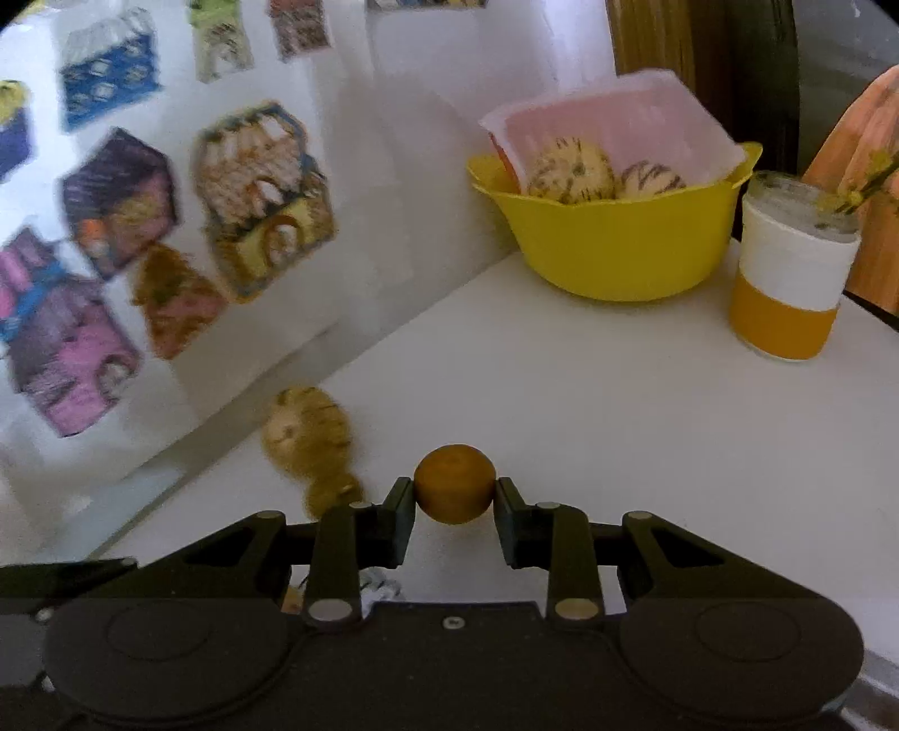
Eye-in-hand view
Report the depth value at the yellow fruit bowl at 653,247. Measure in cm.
I'd estimate 21.7 centimeters.
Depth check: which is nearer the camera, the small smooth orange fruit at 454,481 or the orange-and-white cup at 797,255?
The small smooth orange fruit, I think.
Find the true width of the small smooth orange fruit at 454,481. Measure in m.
About 0.027 meters, judging by the image.
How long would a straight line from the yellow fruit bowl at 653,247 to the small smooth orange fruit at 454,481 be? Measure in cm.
Just about 18.3 centimeters.
